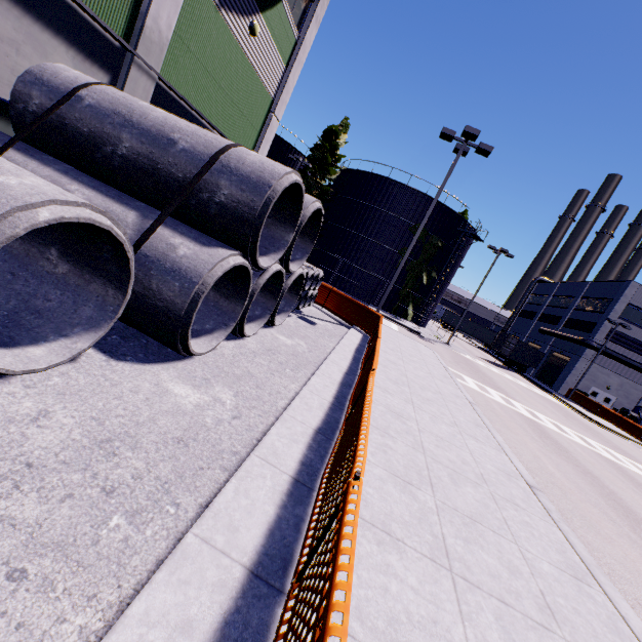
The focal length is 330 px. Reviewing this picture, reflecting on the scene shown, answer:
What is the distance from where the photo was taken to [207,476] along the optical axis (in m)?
3.41

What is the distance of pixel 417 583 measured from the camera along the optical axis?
10.4 ft

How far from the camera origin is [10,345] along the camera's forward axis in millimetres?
3797

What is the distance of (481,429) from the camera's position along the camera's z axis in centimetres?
924

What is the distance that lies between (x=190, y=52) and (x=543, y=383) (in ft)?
165

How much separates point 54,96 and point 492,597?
1010 cm

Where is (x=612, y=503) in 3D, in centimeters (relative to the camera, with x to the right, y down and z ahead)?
(825, 515, 935)

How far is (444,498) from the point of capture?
485 centimetres

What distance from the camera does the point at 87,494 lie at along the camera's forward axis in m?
2.66

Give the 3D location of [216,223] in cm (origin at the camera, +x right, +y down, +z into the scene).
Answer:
(-185, -173, 579)

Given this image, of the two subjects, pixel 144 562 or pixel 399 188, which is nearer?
pixel 144 562

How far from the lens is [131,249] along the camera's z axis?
4233 millimetres

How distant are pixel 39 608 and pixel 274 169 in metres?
5.87

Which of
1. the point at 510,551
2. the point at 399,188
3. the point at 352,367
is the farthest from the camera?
the point at 399,188

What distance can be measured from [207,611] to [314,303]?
15562mm

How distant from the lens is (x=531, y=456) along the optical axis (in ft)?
32.7

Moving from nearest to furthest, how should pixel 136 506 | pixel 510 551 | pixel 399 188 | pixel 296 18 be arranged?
pixel 136 506 < pixel 510 551 < pixel 296 18 < pixel 399 188

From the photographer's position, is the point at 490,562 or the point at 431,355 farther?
the point at 431,355

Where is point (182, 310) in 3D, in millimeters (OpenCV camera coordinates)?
(-2055, -159, 4829)

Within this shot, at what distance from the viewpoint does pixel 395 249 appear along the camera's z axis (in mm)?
33648

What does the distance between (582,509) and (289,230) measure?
9.46 metres

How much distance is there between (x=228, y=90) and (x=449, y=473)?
48.3ft

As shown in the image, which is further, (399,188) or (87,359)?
(399,188)
